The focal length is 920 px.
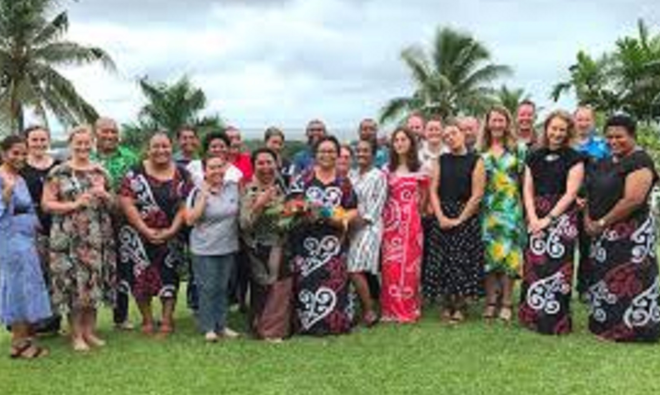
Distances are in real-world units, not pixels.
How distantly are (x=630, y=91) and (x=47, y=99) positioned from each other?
18.6 metres

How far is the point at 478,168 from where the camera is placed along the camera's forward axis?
7462 mm

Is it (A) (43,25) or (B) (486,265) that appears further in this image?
(A) (43,25)

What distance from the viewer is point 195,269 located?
7.16m

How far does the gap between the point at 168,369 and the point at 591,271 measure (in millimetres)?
3359

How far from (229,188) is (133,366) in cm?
156

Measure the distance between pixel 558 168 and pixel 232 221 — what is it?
2559 millimetres

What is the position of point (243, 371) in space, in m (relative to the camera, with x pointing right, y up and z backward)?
(-0.59, -1.18, -6.28)

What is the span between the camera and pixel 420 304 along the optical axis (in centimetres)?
809

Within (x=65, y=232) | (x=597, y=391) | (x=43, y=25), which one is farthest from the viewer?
(x=43, y=25)

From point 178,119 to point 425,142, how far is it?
81.9 feet

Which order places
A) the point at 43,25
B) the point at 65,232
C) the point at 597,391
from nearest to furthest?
the point at 597,391
the point at 65,232
the point at 43,25

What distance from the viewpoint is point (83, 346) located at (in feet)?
22.8

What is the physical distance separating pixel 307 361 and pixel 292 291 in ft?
2.98

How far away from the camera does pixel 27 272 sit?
6.61 metres

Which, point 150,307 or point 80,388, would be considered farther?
point 150,307

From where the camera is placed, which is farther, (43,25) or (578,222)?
(43,25)

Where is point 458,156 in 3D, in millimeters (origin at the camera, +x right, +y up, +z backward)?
(1041, 331, -7520)

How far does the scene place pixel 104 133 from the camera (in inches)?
292

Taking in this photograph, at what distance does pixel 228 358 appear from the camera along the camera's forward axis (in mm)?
6626

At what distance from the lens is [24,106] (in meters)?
26.9

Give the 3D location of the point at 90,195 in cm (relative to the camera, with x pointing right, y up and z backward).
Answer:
(-175, 1, -675)

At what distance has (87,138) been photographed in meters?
6.81
